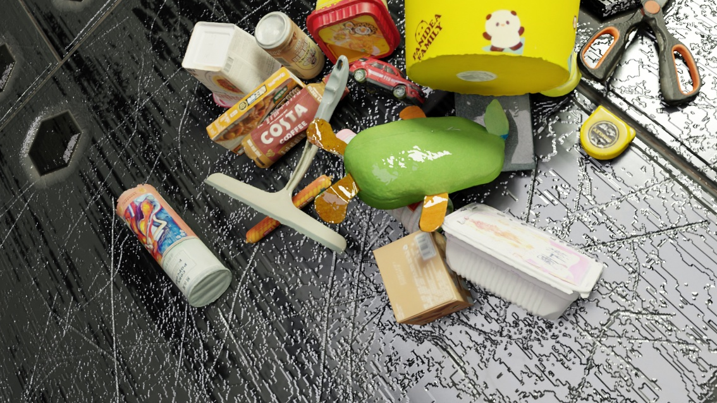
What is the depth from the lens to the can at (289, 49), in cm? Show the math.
Edge pixels: (261, 18), (318, 74)
Physical size across the line of sight ≈ 11.9 cm
Apparent size = √((318 - 261)² + (74 - 18)²) = 80 px
Focal length ≈ 580 px
Depth = focal length × physical size / apparent size = 580 × 11.9 / 80 = 86.3 cm
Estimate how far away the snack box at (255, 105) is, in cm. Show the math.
Edge pixels: (289, 71), (220, 145)
Physical size across the line of sight ≈ 15.3 cm
Apparent size = √((289 - 220)² + (145 - 71)²) = 101 px
Depth = focal length × physical size / apparent size = 580 × 15.3 / 101 = 87.9 cm
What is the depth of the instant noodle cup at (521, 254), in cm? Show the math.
Edge pixels: (442, 223), (588, 296)
Physical size across the line of sight ≈ 18.7 cm
Apparent size = √((588 - 442)² + (296 - 223)²) = 163 px
Depth = focal length × physical size / apparent size = 580 × 18.7 / 163 = 66.5 cm
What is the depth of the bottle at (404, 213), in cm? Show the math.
Edge pixels: (337, 134), (451, 210)
Physical size across the line of sight ≈ 18.6 cm
Apparent size = √((451 - 337)² + (210 - 134)²) = 137 px
Depth = focal length × physical size / apparent size = 580 × 18.6 / 137 = 78.7 cm
